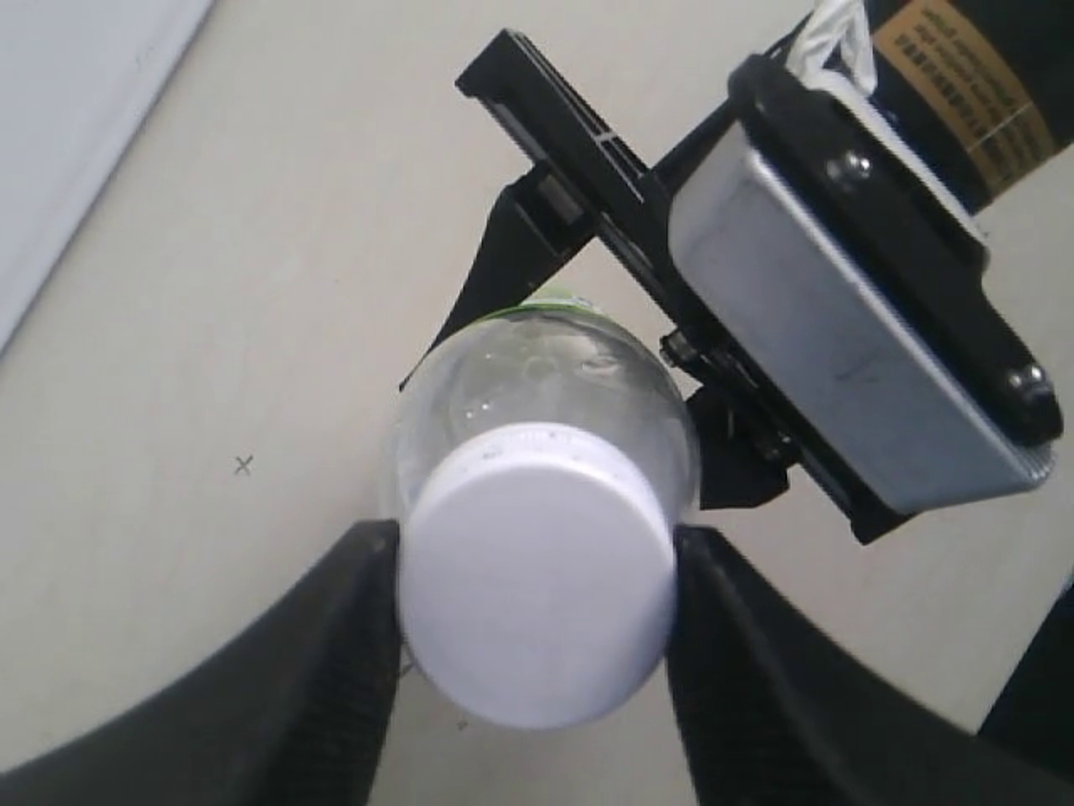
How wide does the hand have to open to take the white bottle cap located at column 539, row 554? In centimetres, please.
3.4 cm.
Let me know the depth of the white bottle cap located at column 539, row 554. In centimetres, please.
10.3 cm.
